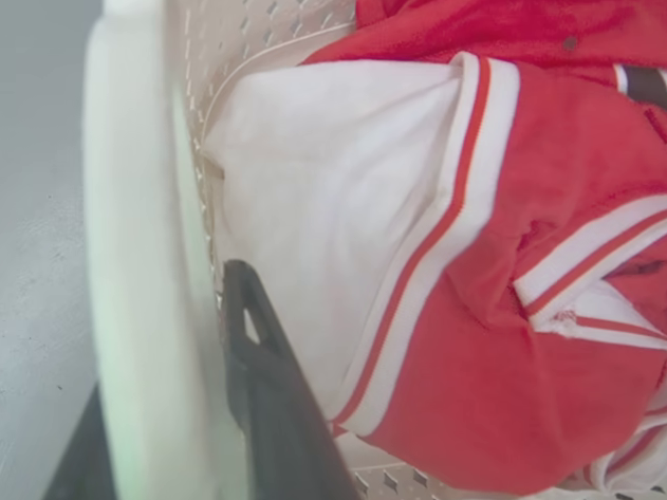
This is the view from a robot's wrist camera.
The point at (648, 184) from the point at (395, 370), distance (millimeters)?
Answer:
130 millimeters
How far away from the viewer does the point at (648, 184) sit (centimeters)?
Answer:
23.8 centimeters
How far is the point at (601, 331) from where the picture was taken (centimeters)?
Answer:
23.9 centimeters
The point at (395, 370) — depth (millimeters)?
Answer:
205 millimeters
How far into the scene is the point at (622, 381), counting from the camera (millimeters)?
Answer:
241 millimeters
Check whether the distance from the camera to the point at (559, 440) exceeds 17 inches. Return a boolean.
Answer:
false
